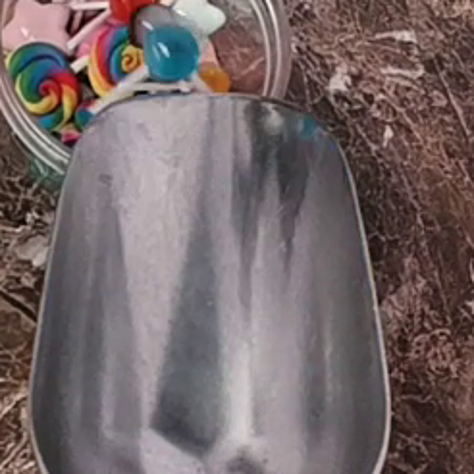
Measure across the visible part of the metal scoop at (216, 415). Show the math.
Actual size ≈ 5.6 cm
Endpoints: (31, 415), (388, 415)
Size in pixels = 388 - 31 = 357 px
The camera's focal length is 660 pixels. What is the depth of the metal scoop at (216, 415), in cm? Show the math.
Depth = focal length × actual size / size in pixels = 660 × 5.6 / 357 = 10.4 cm
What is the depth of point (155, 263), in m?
0.116
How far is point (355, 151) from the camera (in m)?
0.259
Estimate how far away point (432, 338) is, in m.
0.272
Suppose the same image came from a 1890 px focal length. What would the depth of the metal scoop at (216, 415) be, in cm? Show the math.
Depth = focal length × actual size / size in pixels = 1890 × 5.6 / 357 = 29.6 cm
